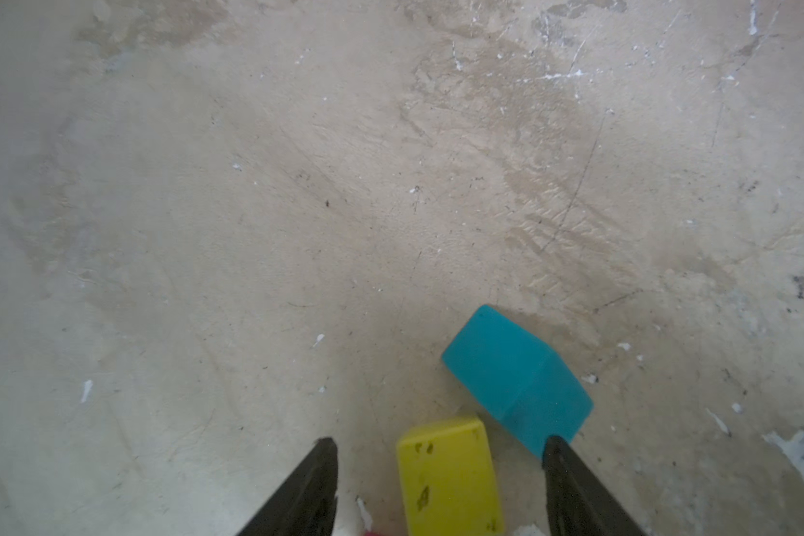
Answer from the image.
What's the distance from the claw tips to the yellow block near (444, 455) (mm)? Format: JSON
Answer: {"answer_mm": 9}
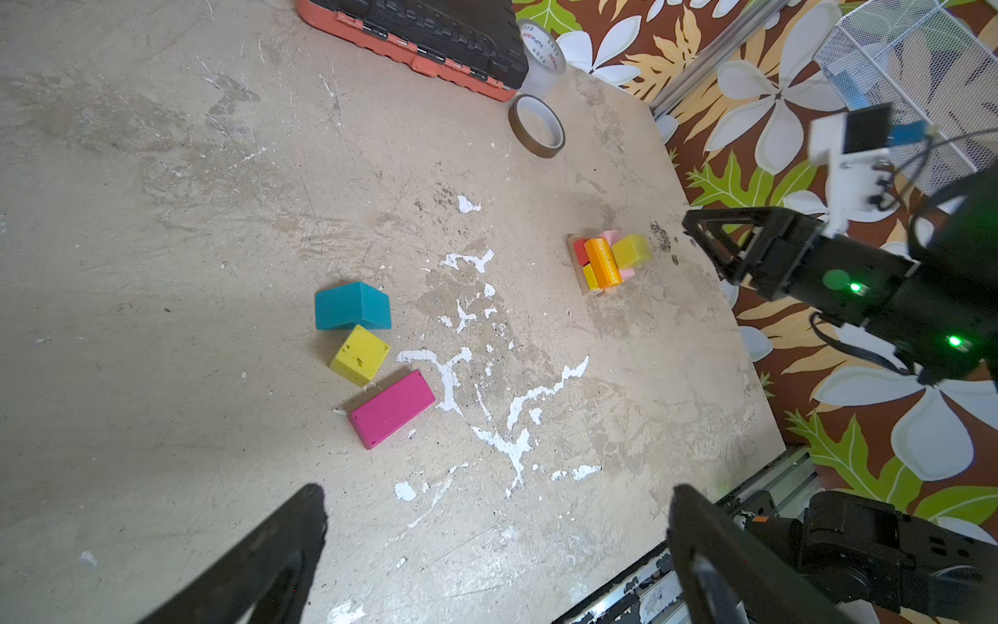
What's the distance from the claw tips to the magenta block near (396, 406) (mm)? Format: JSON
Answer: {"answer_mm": 192}
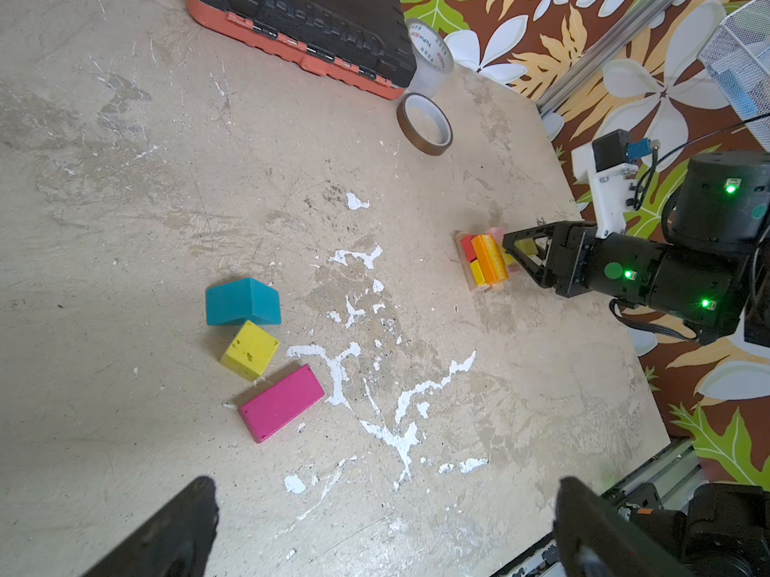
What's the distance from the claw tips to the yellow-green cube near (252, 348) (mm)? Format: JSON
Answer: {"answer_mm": 188}
